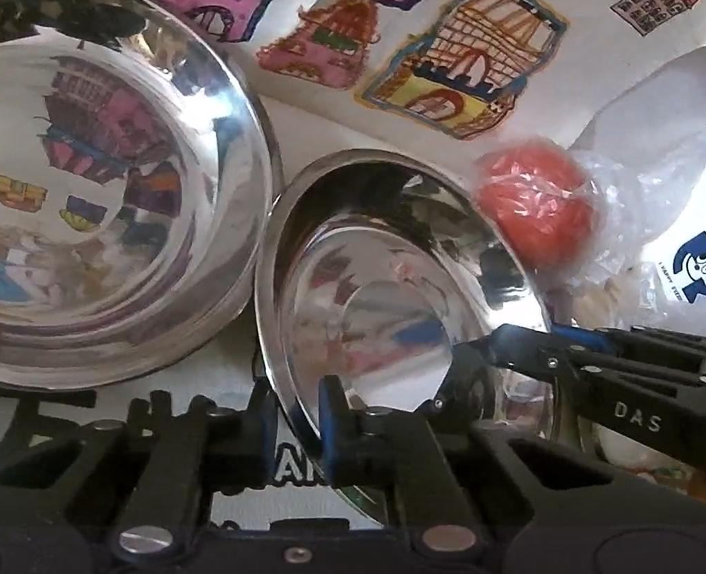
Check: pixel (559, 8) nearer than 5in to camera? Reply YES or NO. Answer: NO
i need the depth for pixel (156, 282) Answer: It's roughly 6.0in from the lens.
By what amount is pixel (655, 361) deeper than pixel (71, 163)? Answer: Around 2.8in, I think.
